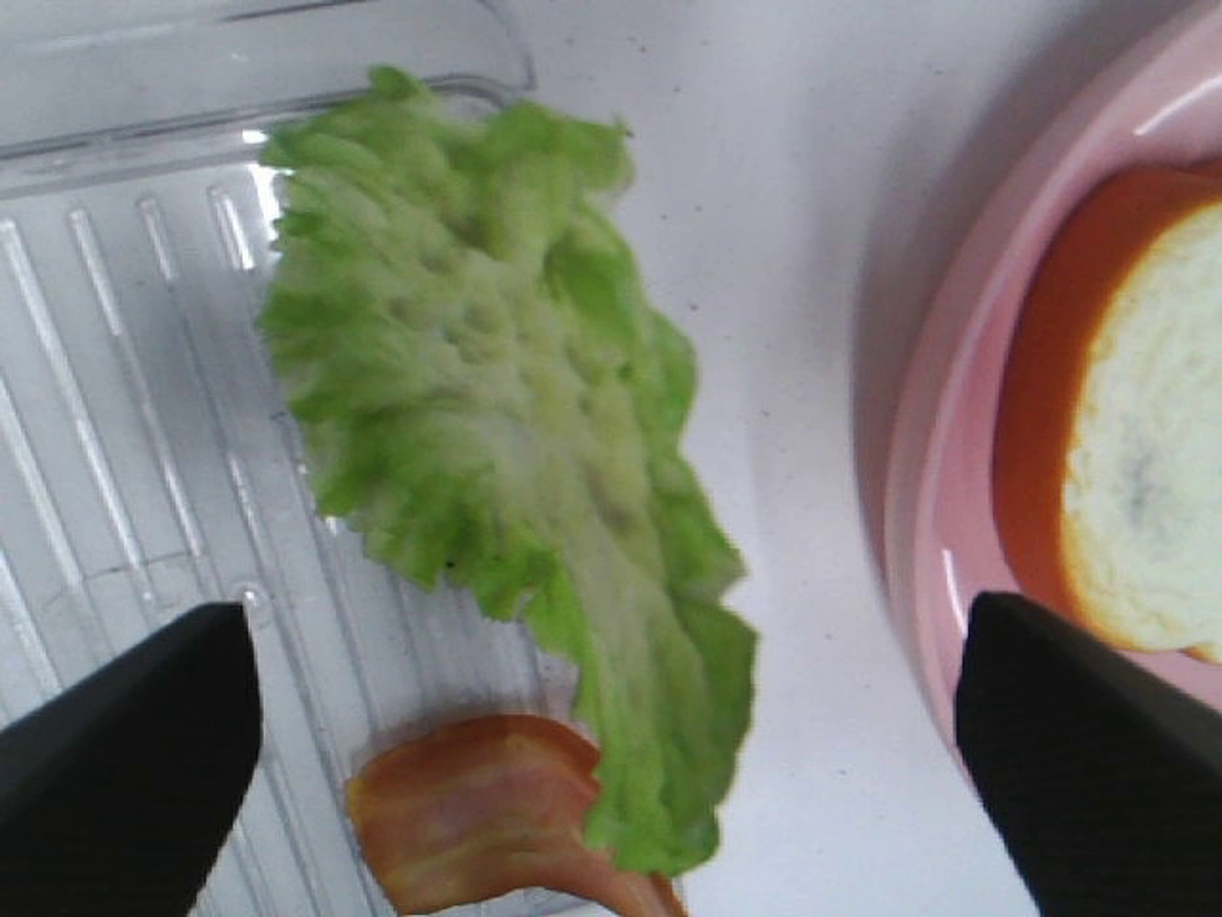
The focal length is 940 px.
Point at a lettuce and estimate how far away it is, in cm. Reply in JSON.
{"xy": [506, 495], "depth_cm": 16.3}
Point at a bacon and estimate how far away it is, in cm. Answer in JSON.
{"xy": [487, 831], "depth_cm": 20.0}
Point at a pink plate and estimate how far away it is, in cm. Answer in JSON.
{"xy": [938, 554], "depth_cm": 18.9}
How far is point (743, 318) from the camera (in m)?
0.18
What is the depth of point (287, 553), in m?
0.18
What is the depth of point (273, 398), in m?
0.17
